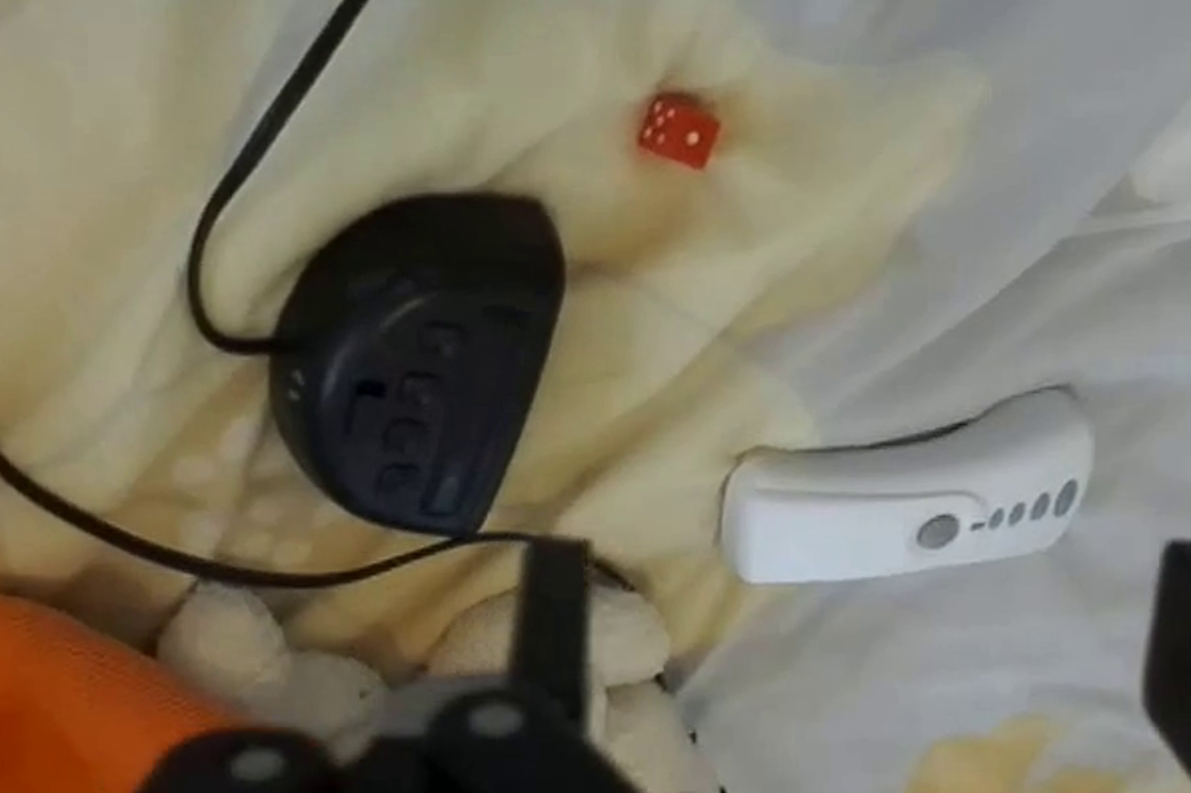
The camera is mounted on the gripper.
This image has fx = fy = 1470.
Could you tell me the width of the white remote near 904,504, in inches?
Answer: roughly 1.8 in
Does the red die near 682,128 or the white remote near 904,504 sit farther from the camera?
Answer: The more distant is the white remote.
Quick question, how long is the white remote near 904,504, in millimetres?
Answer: About 132 mm, I think.
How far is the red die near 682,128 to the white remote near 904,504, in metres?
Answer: Somewhere around 0.157 m.
